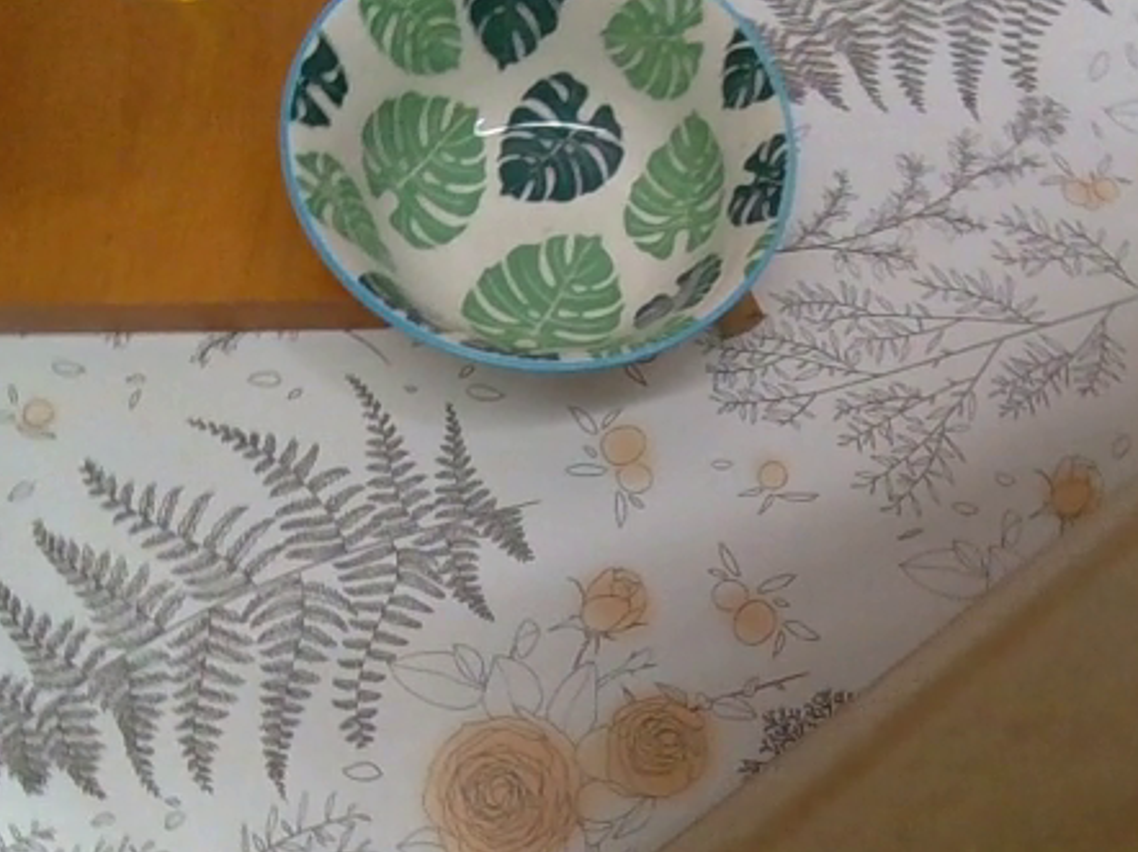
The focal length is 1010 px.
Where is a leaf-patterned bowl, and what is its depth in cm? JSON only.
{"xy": [539, 140], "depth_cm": 28.9}
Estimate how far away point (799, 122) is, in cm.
31.3
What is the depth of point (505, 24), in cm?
26.9
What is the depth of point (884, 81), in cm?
32.1
